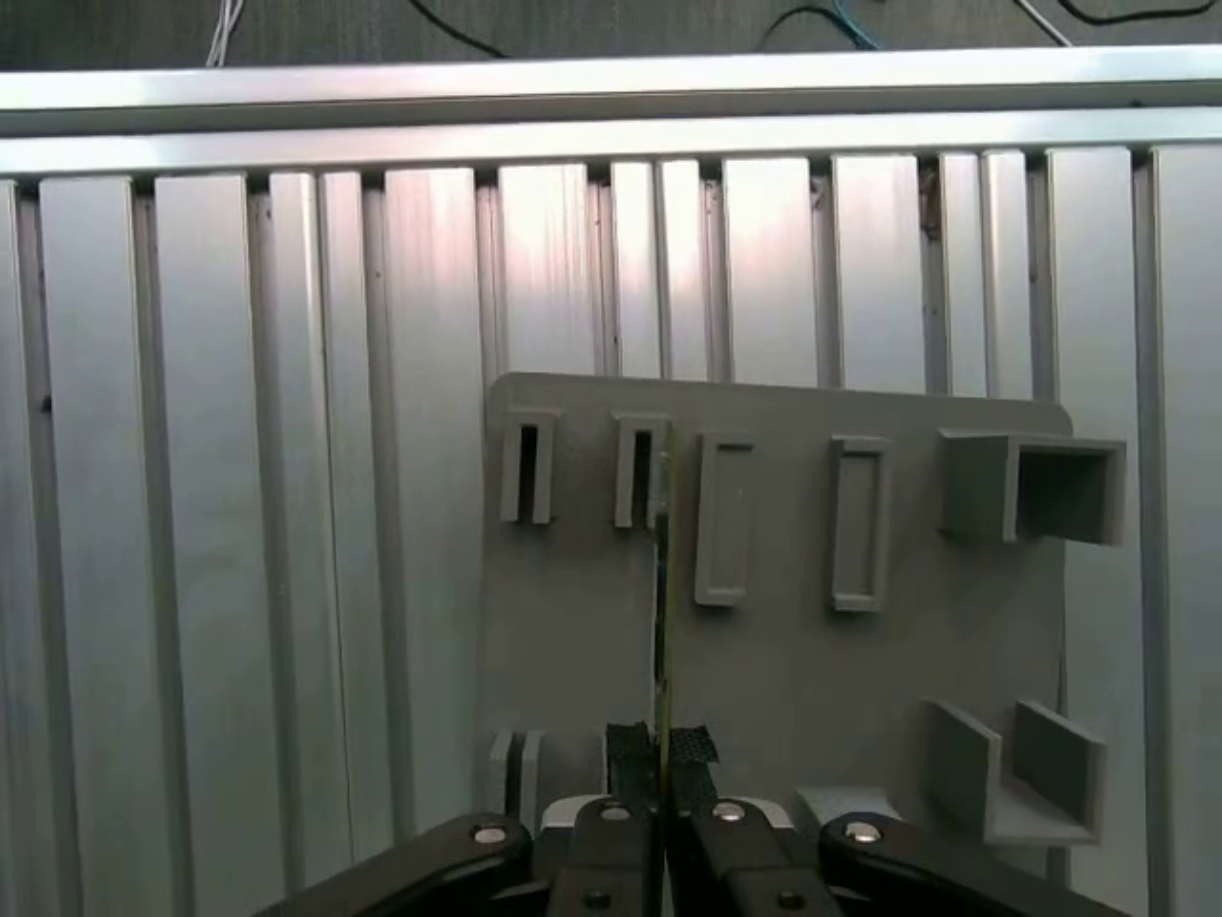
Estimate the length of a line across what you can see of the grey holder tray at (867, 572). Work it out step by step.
Physical size ≈ 20.5 cm
Edges: (484, 595), (1062, 621)
Size in the image = √((1062 − 484)² + (621 − 595)²) = 579 px
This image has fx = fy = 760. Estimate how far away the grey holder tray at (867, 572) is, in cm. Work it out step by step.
Distance from the camera = focal length × physical size / size in the image = 760 × 20.5 / 579 = 26.9 cm
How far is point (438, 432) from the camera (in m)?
0.27
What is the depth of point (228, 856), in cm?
26.5
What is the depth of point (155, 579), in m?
0.26
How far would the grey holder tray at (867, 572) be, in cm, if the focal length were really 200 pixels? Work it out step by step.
Distance from the camera = focal length × physical size / size in the image = 200 × 20.5 / 579 = 7.1 cm
